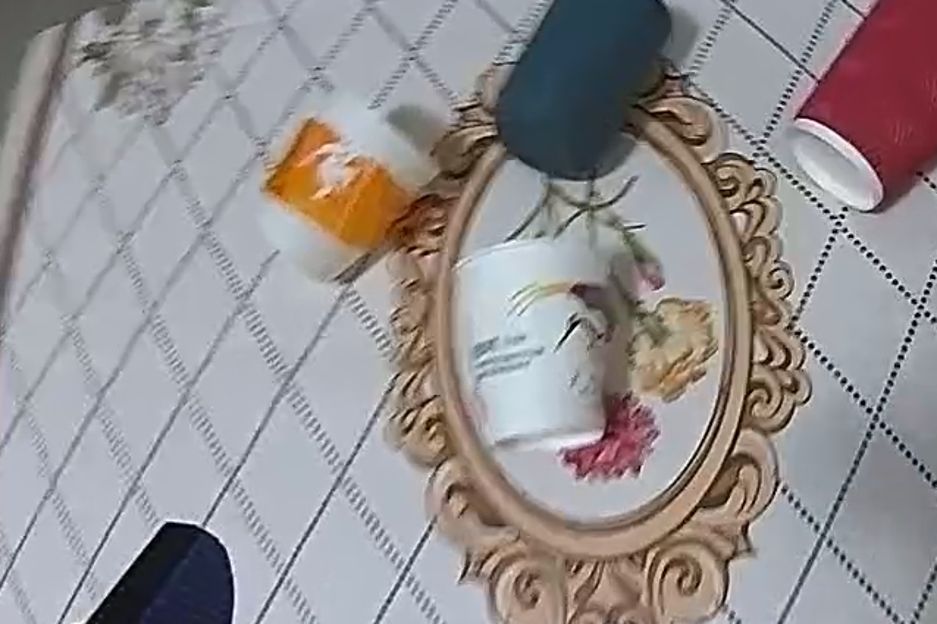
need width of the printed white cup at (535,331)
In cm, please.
7.0
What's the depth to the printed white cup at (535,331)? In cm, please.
40.4
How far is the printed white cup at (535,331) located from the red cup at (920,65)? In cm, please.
23.0
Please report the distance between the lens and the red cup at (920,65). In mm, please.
423
